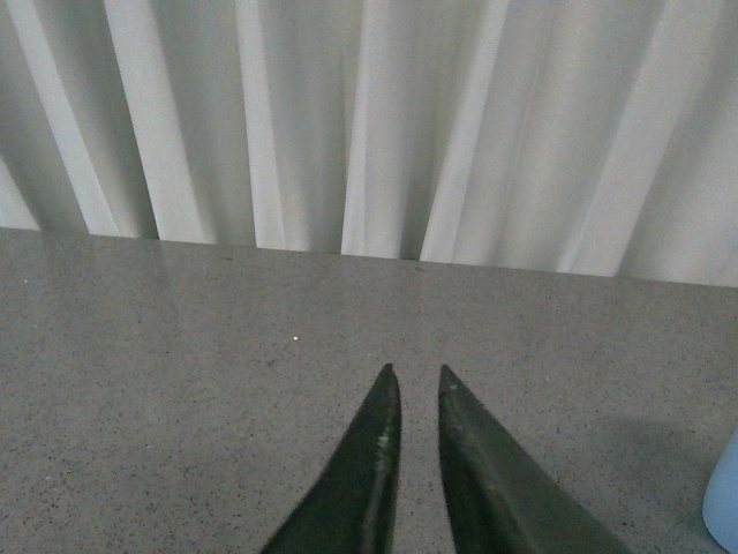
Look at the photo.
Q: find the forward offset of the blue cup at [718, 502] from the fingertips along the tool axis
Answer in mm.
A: Measured along the approach axis, the fingertips are short of the blue cup at [718, 502] by 130 millimetres.
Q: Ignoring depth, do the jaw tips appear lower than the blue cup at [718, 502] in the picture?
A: No.
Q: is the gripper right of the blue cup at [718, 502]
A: no
